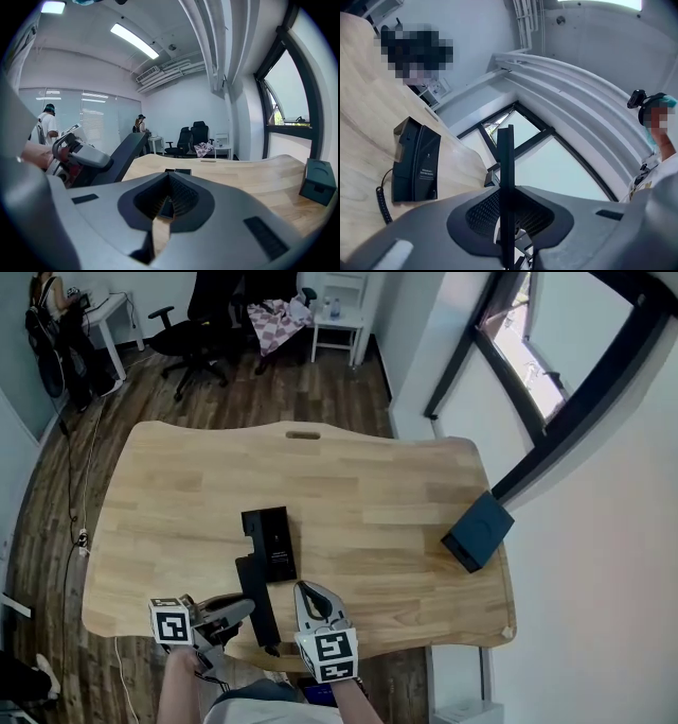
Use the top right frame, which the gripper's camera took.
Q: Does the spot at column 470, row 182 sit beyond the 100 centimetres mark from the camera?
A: nope
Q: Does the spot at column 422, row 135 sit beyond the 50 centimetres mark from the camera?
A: nope
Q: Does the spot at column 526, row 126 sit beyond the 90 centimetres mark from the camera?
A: yep
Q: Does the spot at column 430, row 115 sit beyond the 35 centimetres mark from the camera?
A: yep
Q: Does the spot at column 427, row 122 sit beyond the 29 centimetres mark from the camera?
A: yep
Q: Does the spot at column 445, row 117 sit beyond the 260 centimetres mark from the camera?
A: nope
